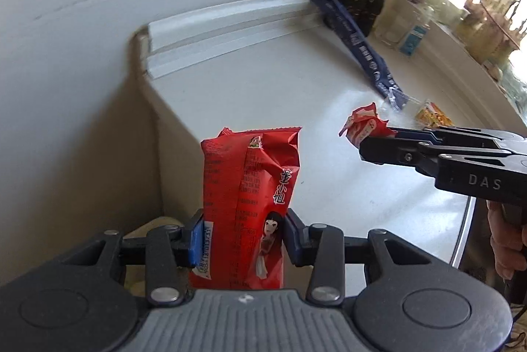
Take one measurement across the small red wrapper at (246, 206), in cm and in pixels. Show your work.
True size ≈ 4.2 cm
Edge pixels: (203, 203), (286, 210)
Apparent size = √((286 − 203)² + (210 − 203)²) = 83 px
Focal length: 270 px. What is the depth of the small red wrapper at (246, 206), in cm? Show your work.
Distance from the camera = focal length × true size ÷ apparent size = 270 × 4.2 ÷ 83 = 13.7 cm
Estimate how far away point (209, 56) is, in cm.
35.4
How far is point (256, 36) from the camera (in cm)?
39.9
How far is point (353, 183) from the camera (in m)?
0.298
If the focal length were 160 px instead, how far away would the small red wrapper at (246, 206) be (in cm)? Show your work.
Distance from the camera = focal length × true size ÷ apparent size = 160 × 4.2 ÷ 83 = 8.1 cm
